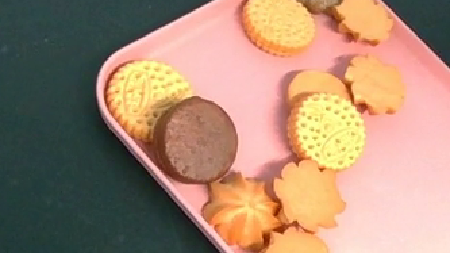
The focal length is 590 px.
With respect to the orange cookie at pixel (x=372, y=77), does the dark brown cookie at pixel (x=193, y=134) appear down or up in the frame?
Down
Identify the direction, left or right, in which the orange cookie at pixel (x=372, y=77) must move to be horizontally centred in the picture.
Left
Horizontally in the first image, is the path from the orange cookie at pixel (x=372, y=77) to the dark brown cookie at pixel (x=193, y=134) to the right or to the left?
Left
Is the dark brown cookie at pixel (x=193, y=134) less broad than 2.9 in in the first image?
Yes
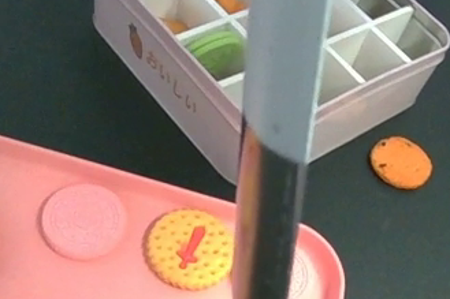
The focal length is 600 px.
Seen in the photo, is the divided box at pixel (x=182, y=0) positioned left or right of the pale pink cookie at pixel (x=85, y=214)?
Right
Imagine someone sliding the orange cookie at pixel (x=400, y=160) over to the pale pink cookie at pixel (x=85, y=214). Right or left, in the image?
Left
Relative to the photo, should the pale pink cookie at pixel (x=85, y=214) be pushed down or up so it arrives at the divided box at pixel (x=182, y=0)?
Up
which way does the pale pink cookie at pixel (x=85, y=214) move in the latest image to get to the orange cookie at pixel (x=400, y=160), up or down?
Up
